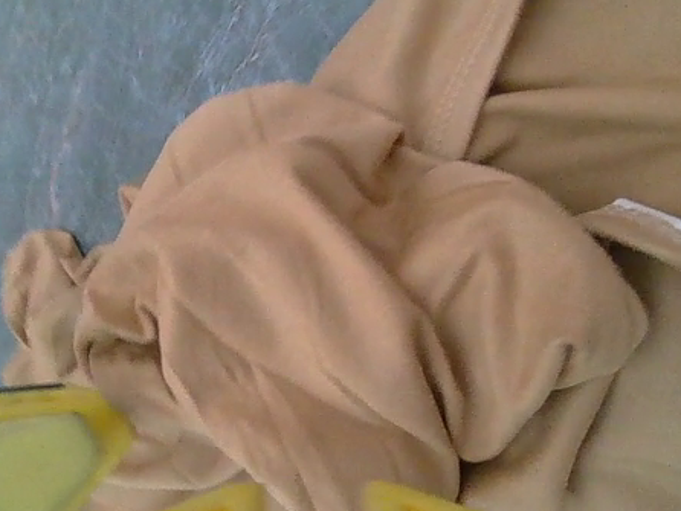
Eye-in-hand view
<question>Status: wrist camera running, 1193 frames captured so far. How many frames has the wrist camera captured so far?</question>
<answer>It has captured 1193 frames so far.</answer>
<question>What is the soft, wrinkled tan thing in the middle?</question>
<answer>A bunched-up piece of fabric</answer>
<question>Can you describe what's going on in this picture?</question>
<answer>A crumpled piece of tan fabric lies bunched up on a worn blue-grey surface. Parts of a yellow gripper show along the bottom and lower left edges.</answer>
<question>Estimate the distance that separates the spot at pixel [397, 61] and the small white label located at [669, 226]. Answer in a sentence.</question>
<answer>The vector from the spot at pixel [397, 61] to the small white label located at [669, 226] has a length of 8.2 cm.</answer>
